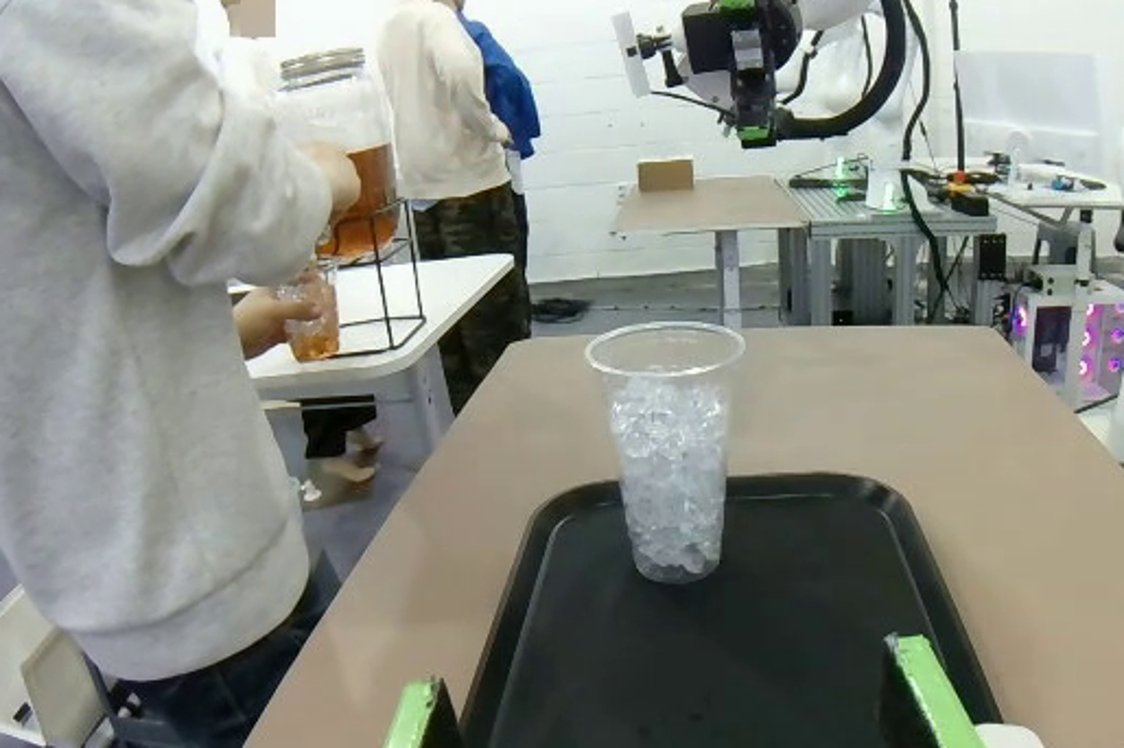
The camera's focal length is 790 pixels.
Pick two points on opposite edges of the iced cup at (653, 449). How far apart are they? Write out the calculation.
Real size ≈ 15.7 cm
Edges: (639, 572), (668, 325)
Apparent size = √((668 - 639)² + (572 - 325)²) = 249 px
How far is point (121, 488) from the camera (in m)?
0.454
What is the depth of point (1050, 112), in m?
2.129
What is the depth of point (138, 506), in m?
0.461
